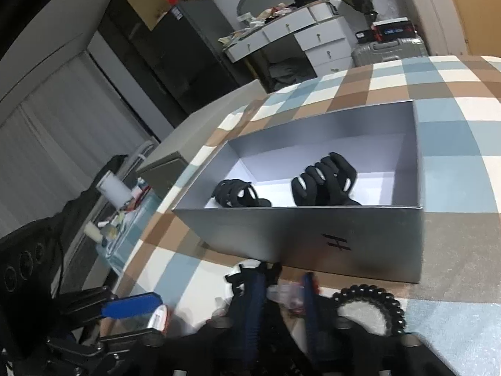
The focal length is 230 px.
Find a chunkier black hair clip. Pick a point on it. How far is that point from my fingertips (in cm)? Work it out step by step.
Where the fingertips would meet: at (285, 282), depth ≈ 12.9 cm
Chunkier black hair clip: at (328, 181), depth ≈ 14.1 cm
Forward = object depth - fingertip depth = 14.1 - 12.9 = 1.2 cm
Right of the fingertips ≈ 2.8 cm
Down from the fingertips ≈ -6.1 cm
Total distance = √(forward² + right² + down²) = √(1.2² + 2.8² + (-6.1)²) = 6.8 cm
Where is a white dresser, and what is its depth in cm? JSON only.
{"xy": [324, 36], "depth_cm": 116.6}
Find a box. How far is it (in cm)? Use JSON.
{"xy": [375, 239], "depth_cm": 9.5}
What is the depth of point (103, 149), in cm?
230.8
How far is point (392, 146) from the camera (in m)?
0.151
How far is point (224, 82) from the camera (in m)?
1.730
